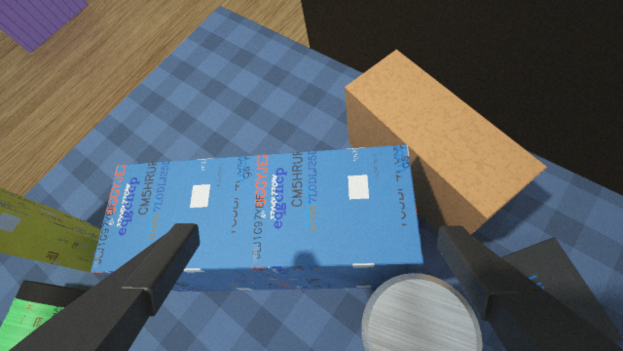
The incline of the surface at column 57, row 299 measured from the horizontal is 43 deg.
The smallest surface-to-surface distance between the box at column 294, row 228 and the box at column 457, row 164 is 1.1 centimeters.
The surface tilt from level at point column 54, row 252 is 90 deg.
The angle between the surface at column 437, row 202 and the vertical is 0 deg.
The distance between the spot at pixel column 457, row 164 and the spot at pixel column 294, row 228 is 12.8 centimeters.
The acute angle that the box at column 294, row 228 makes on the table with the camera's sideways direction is 0 deg.
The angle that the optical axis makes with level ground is 65 deg.
